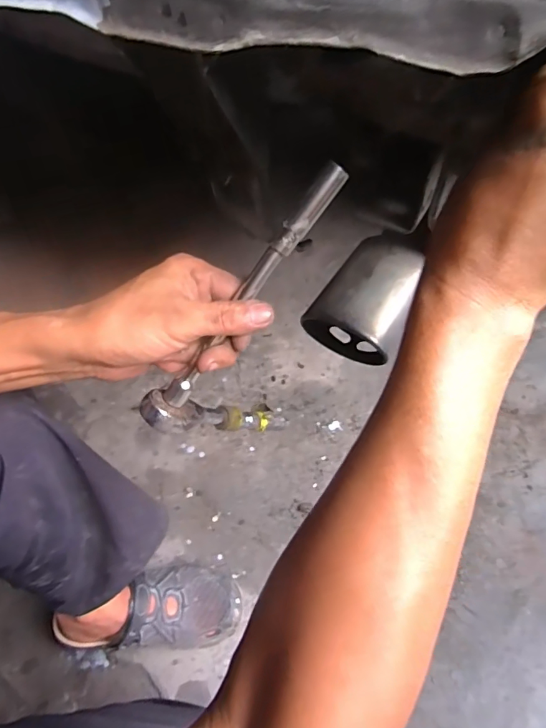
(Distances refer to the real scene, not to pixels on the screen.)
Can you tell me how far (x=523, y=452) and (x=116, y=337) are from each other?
0.79 metres

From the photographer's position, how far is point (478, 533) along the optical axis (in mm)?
734

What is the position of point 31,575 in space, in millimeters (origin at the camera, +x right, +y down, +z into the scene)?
(-240, 210, 450)

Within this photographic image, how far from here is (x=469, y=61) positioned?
19.6cm

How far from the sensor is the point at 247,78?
1.052 ft

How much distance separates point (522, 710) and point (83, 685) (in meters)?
0.59

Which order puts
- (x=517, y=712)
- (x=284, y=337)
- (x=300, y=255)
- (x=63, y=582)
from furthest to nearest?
1. (x=300, y=255)
2. (x=284, y=337)
3. (x=517, y=712)
4. (x=63, y=582)

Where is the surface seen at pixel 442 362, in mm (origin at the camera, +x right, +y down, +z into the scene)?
(79, -1, 211)

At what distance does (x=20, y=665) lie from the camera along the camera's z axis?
0.66 meters

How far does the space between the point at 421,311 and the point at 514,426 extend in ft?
2.46

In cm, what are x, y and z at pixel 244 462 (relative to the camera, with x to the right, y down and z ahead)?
(-5.1, 17.8, 82.0)

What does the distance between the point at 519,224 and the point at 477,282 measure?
0.03 metres

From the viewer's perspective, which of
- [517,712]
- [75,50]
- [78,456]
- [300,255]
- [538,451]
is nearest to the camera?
[75,50]

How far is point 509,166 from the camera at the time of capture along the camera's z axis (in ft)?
0.62

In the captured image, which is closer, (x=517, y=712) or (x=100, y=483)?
(x=100, y=483)

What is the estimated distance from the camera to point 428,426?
8.21 inches

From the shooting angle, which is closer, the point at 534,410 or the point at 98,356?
the point at 98,356

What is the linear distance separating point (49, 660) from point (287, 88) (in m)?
0.79

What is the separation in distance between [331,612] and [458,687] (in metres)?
0.57

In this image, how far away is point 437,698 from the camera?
60.4 centimetres

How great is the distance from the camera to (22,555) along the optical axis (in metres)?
0.42

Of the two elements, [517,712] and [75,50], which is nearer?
[75,50]

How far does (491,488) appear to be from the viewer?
2.582 ft
